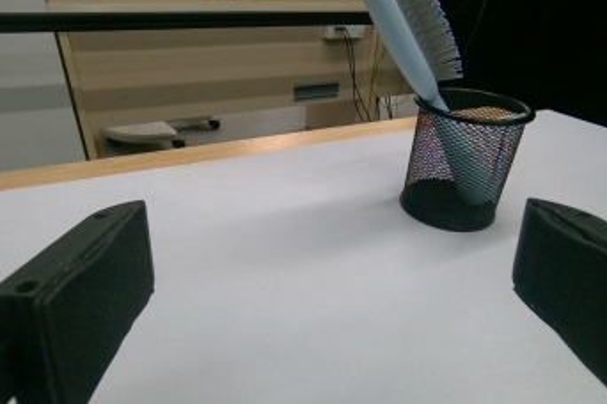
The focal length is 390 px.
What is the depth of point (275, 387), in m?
0.193
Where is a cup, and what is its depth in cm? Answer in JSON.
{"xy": [467, 137], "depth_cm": 27.9}
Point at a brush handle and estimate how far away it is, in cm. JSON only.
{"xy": [469, 176], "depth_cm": 29.6}
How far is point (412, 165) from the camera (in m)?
0.331
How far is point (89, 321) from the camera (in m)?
0.067
